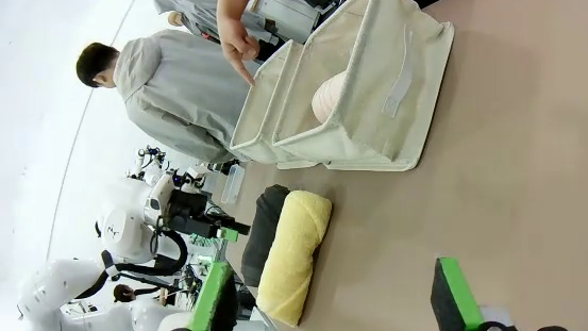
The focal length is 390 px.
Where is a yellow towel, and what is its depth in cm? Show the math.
Pixel: (305, 213)
Edge pixels: (274, 318), (311, 193)
Span in pixels = √((311 − 274)² + (318 − 193)²) = 130 px
Physical span ≈ 21.2 cm
Depth = focal length × physical span ÷ span in pixels = 390 × 21.2 ÷ 130 = 63.6 cm
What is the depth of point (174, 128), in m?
1.429
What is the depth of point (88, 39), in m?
4.092
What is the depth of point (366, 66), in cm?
42.6
